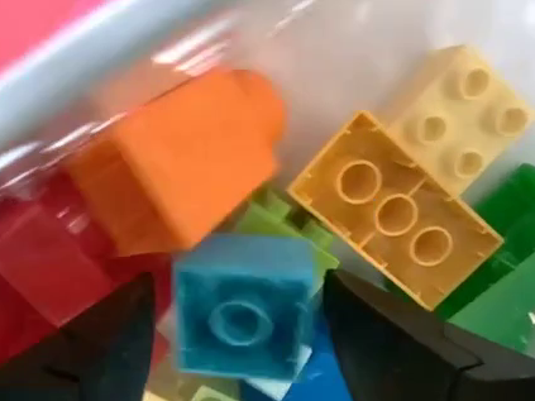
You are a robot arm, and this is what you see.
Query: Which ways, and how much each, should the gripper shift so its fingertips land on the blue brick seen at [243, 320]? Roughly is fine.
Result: Left: 2 mm / down: 2 mm / back: 9 mm
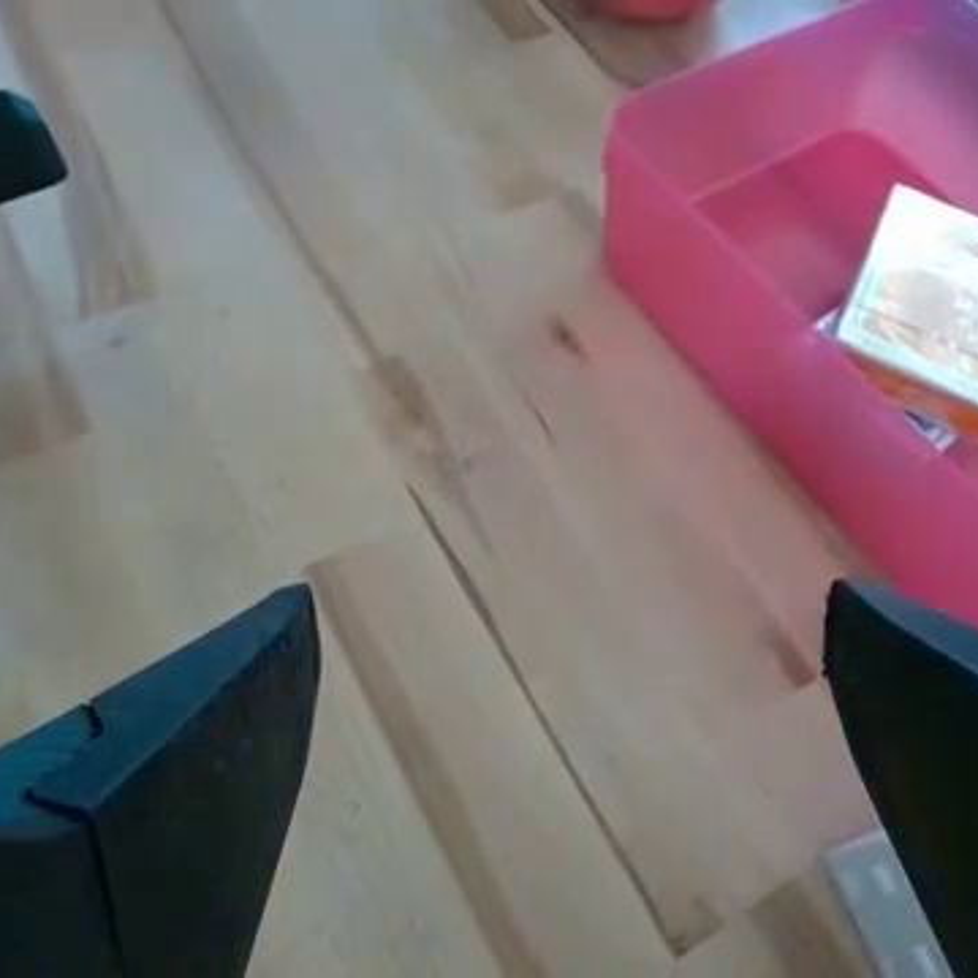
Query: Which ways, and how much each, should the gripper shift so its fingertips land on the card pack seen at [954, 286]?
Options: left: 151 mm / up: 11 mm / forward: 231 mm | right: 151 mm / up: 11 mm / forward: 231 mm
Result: right: 151 mm / up: 11 mm / forward: 231 mm
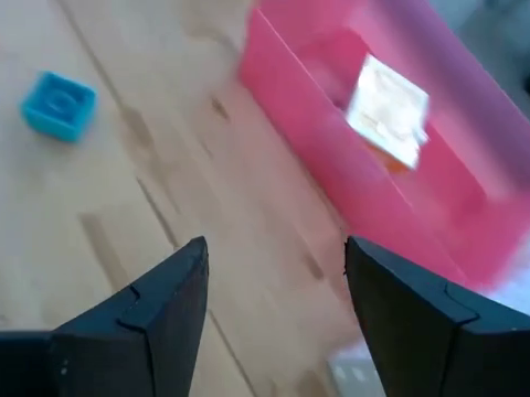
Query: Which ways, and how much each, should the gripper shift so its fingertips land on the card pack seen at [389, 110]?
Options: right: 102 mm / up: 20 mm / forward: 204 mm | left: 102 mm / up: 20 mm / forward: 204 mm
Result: right: 102 mm / up: 20 mm / forward: 204 mm
